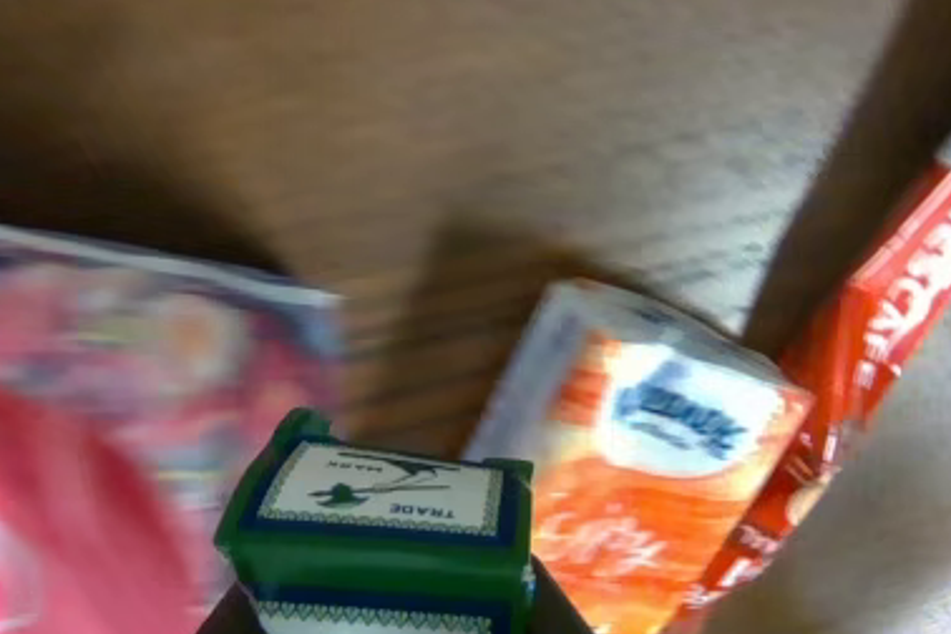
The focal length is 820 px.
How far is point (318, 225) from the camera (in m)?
0.157
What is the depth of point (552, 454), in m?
0.152
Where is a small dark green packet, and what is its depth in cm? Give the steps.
Location: (368, 537)
Edge pixels: (245, 586), (532, 586)
Size in pixels = 532 − 245 = 287 px
Real size ≈ 2.6 cm
Depth = focal length × real size / size in pixels = 820 × 2.6 / 287 = 7.4 cm
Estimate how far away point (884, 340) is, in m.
0.173
